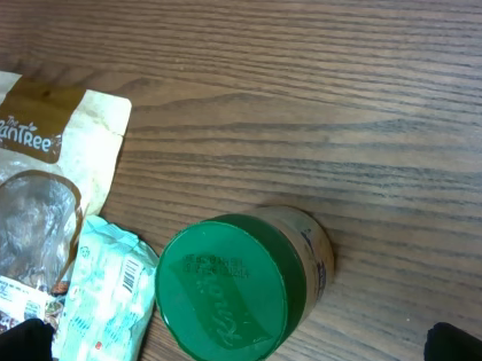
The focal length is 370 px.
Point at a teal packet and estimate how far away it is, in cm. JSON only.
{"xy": [109, 301], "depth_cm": 27.6}
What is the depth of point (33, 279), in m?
0.30
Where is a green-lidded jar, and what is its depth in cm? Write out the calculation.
Pixel: (245, 269)
Edge pixels: (190, 226), (293, 329)
Size in the image = sqrt((293 - 190)**2 + (329 - 226)**2) = 146 px
Physical size ~ 6.1 cm
Distance from the camera = focal length * physical size / size in the image = 370 * 6.1 / 146 = 15.5 cm
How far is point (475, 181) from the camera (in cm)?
18.7
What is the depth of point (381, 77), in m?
0.20
